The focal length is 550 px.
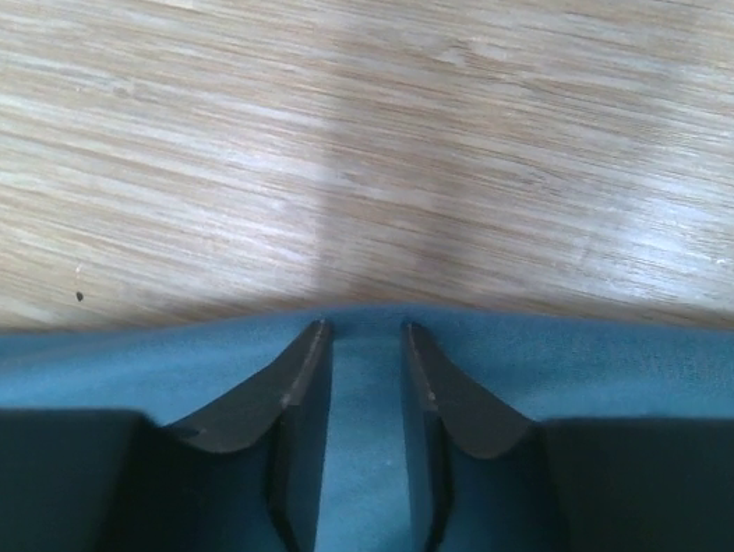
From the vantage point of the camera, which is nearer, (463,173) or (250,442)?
(250,442)

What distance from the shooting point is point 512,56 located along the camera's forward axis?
0.125 meters

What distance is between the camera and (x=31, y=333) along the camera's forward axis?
0.186 m

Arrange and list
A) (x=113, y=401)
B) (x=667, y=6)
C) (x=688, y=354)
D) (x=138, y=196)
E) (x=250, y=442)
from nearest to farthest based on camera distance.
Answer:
(x=250, y=442)
(x=667, y=6)
(x=688, y=354)
(x=138, y=196)
(x=113, y=401)

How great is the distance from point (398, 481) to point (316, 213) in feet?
0.277

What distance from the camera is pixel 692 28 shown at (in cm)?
11.5

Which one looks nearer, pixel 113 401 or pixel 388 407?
pixel 388 407

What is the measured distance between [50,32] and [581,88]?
0.139 metres

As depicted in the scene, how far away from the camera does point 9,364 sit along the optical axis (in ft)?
0.621

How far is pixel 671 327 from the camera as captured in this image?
137 mm

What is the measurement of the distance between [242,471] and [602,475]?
0.036 m

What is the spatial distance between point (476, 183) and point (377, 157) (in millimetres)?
26

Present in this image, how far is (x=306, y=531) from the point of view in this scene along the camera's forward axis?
10.5 cm

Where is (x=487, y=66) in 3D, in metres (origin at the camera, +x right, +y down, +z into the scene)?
(0.028, -0.049, 0.126)

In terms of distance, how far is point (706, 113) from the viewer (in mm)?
120

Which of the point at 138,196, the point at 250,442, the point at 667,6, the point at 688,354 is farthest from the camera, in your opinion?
the point at 138,196

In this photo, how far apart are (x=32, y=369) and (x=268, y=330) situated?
9.1cm

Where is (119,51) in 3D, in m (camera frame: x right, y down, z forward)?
(-0.066, -0.060, 0.144)

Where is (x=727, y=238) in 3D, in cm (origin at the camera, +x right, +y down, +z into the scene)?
(8.6, -0.9, 12.8)

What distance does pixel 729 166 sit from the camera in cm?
12.3

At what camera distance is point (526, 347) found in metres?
0.144

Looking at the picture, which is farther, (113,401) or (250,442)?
(113,401)

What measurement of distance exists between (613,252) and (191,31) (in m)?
0.120
